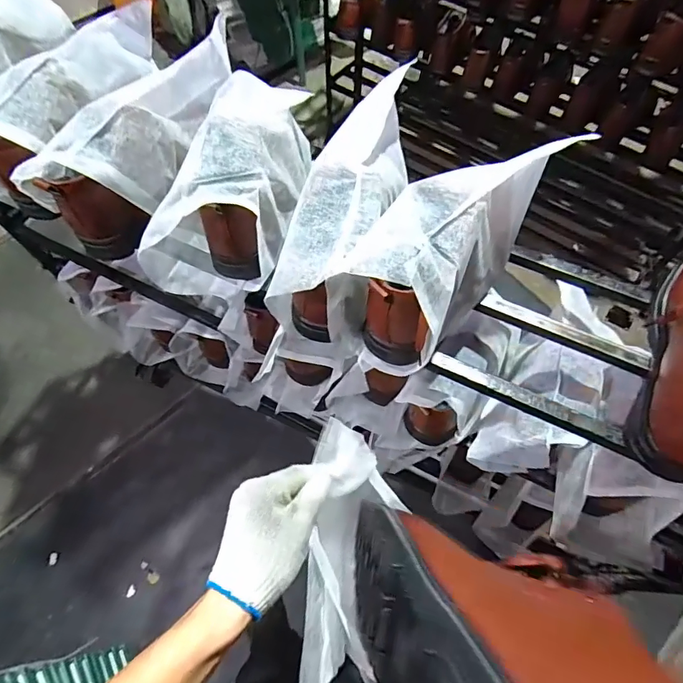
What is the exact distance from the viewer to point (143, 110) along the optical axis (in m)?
0.555

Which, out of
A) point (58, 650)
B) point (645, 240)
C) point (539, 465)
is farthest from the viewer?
point (645, 240)

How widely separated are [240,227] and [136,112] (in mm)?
199

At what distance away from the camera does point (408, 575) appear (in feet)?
0.941

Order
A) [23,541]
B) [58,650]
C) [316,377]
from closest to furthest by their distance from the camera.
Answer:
1. [316,377]
2. [58,650]
3. [23,541]

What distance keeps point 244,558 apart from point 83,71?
0.679m

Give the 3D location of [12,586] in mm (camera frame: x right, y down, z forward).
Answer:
(-1035, 769, 1391)

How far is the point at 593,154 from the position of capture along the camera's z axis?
2.170m

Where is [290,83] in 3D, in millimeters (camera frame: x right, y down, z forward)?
(-290, -1477, 2532)

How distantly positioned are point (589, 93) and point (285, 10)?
157.3cm

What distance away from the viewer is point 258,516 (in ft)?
1.269

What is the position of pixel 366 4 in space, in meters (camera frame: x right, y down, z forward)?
(0.091, -1.214, 1.593)

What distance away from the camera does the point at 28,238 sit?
3.250 feet

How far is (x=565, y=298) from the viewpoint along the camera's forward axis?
690 mm

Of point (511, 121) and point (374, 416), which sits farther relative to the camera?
point (511, 121)

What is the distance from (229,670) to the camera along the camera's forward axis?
1233mm

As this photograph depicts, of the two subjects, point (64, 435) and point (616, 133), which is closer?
point (616, 133)

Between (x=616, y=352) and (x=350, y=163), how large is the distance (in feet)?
1.296

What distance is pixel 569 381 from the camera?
614 mm

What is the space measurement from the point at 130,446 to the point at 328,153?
1.453 metres

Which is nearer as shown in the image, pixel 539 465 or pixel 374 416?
pixel 539 465

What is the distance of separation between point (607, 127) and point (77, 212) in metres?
1.656

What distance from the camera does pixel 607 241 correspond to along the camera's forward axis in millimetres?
2177
